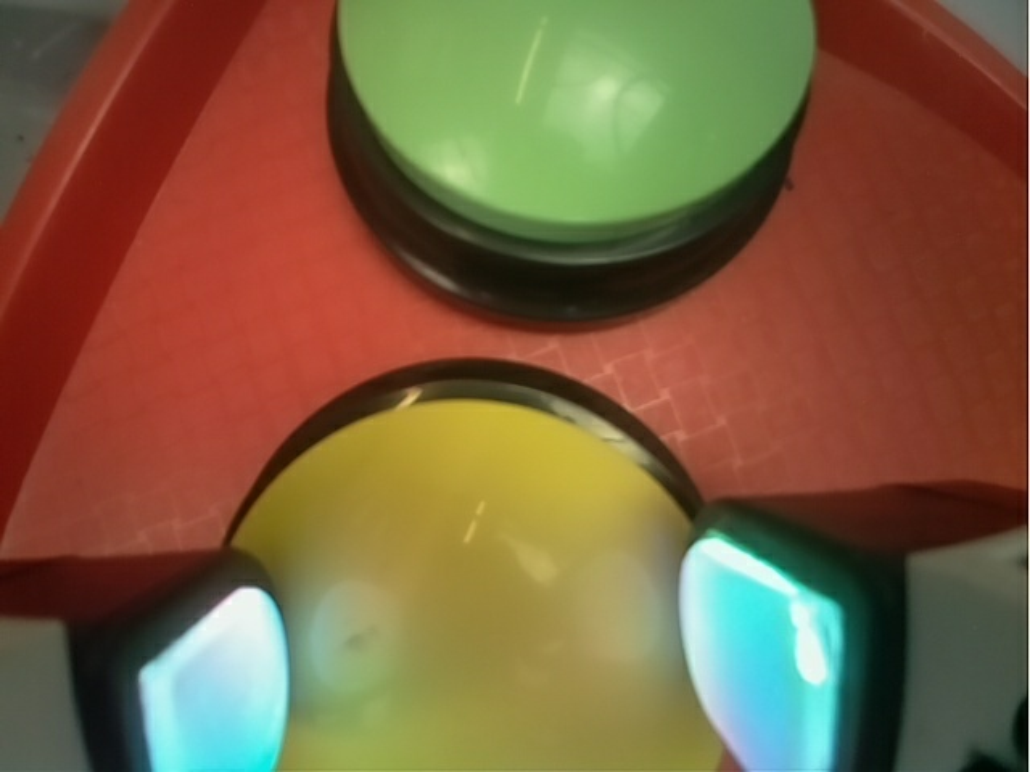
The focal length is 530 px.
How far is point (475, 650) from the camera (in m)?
0.068
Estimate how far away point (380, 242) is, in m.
0.091
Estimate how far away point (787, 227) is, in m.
0.100
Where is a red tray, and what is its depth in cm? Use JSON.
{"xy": [198, 288], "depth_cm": 9.9}
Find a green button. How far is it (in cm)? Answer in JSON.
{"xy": [552, 119], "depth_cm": 6.9}
